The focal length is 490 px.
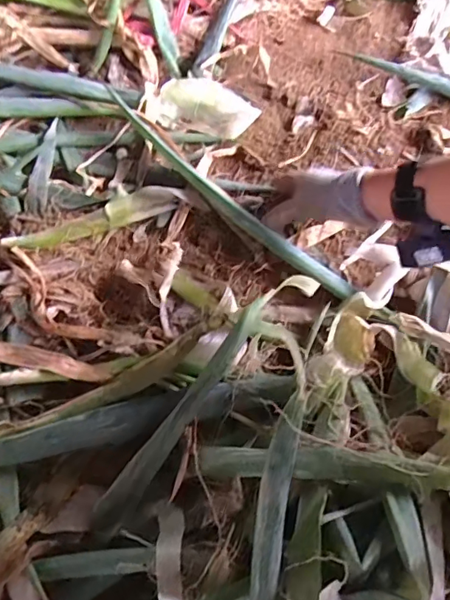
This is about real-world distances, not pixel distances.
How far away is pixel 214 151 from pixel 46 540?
0.529 metres

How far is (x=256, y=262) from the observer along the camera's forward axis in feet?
2.021

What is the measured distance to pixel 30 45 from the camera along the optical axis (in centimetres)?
76.3

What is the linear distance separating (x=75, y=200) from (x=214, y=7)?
397mm

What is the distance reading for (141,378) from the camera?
0.547 m

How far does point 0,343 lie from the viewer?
1.859 ft

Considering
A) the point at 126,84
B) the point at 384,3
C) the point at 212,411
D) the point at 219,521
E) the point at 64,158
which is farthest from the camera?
the point at 384,3

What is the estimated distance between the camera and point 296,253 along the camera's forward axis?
61.2cm

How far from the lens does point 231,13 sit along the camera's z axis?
75.7 centimetres

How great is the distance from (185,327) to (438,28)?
67.6cm

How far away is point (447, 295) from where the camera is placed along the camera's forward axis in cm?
59.7

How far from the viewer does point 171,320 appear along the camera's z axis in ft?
1.950

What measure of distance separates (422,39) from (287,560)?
80.6 centimetres

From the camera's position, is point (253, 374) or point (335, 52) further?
point (335, 52)

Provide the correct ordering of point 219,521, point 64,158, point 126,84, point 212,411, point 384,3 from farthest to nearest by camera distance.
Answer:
point 384,3 → point 126,84 → point 64,158 → point 212,411 → point 219,521

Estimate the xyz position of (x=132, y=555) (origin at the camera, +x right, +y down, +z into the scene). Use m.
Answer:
(-0.083, 0.230, 0.440)

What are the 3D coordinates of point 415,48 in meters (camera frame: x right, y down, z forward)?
(0.308, -0.408, 0.791)

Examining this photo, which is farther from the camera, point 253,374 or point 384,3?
point 384,3

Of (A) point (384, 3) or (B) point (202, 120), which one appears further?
(A) point (384, 3)

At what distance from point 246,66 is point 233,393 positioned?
1.756ft

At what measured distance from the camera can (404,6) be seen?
84.0cm

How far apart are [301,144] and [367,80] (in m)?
0.178

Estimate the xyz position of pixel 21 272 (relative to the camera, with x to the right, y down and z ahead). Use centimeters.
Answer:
(-25.4, -3.5, 60.8)
